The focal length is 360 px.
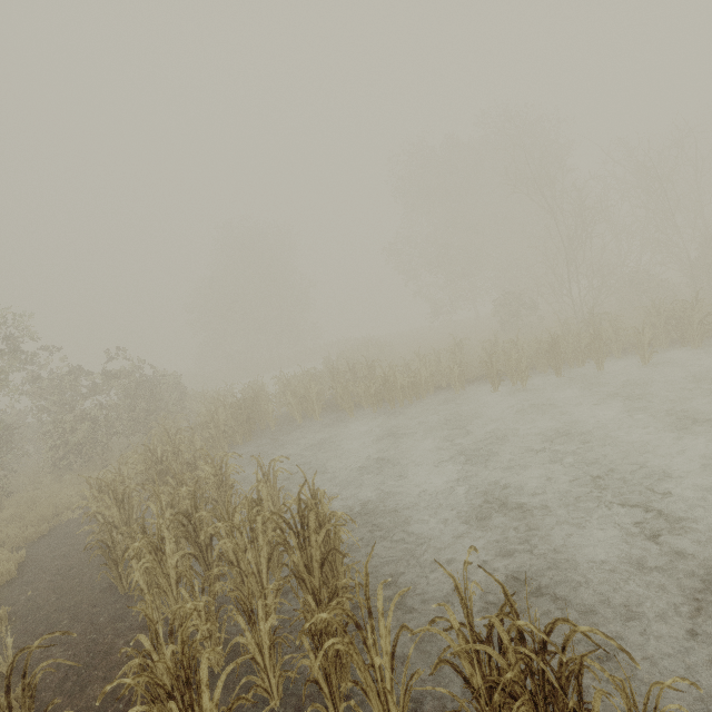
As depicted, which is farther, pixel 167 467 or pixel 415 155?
pixel 415 155

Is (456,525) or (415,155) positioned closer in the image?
(456,525)

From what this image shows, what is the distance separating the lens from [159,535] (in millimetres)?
4816

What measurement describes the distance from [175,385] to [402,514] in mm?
16103

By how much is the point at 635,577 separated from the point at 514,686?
118 inches

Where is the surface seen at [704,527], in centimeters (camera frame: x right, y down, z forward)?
(485, 239, 495)

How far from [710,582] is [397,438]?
7.27m

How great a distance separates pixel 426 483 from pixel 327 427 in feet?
20.7

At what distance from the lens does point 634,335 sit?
1201cm

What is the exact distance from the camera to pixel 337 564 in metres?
4.74

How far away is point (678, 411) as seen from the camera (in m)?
8.55

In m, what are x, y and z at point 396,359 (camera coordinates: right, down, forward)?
(2.67, 0.26, 23.44)

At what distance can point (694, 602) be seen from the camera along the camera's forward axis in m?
3.95

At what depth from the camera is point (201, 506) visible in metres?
5.73

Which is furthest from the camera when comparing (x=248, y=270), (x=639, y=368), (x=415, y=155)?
(x=248, y=270)

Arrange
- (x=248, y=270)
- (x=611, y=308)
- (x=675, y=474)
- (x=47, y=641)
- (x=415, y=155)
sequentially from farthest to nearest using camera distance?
(x=248, y=270)
(x=415, y=155)
(x=611, y=308)
(x=675, y=474)
(x=47, y=641)

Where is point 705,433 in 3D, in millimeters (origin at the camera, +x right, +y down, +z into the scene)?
(7202, 1592, 7328)

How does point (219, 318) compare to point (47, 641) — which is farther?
point (219, 318)

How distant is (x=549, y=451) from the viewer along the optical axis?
8.04 m

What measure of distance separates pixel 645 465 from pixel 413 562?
191 inches

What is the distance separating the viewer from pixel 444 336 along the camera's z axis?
95.0 feet

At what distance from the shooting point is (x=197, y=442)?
440 inches
